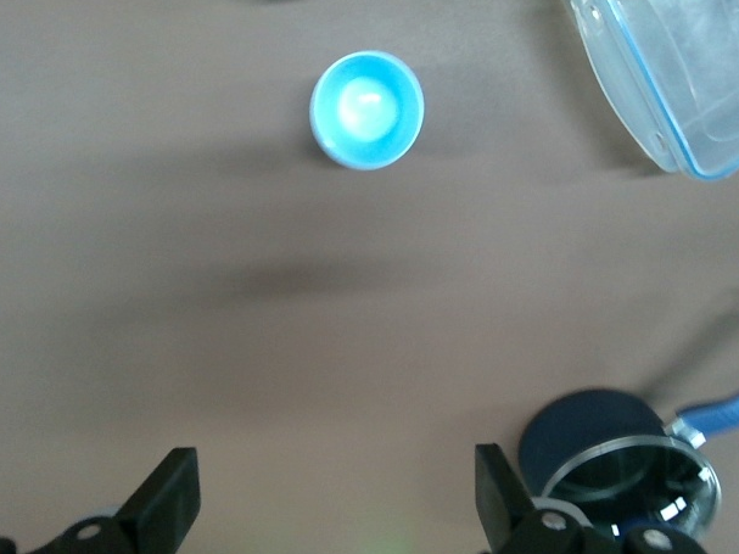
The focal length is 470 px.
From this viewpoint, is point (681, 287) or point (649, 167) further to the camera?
point (681, 287)

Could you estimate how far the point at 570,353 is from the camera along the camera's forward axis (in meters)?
0.48

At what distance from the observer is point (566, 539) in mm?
97

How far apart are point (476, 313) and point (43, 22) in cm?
44.7

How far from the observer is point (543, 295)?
0.46 metres

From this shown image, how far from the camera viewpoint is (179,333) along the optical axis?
47.3 cm

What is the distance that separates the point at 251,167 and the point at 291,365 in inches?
8.01

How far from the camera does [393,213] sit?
0.43 m

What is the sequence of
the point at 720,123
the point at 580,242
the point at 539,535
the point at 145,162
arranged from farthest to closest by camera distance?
the point at 580,242 > the point at 145,162 > the point at 720,123 > the point at 539,535

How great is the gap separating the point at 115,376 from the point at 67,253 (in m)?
0.14

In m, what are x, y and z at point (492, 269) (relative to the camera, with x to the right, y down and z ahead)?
(0.117, -0.007, 0.450)

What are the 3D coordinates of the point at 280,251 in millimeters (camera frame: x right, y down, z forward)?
(-83, -24, 443)

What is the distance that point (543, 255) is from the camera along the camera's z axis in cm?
44.5

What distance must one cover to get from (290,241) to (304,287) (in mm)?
48

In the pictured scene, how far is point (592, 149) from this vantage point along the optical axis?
0.41m

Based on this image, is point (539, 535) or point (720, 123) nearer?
point (539, 535)

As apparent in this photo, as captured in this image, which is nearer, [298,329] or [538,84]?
[538,84]

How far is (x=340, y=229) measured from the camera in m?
0.44

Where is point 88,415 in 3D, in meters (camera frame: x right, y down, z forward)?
(-0.308, 0.152, 0.510)

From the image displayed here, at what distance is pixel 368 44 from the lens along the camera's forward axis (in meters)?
0.38

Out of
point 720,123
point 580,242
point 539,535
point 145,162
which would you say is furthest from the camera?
point 580,242

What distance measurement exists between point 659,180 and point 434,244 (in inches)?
8.22
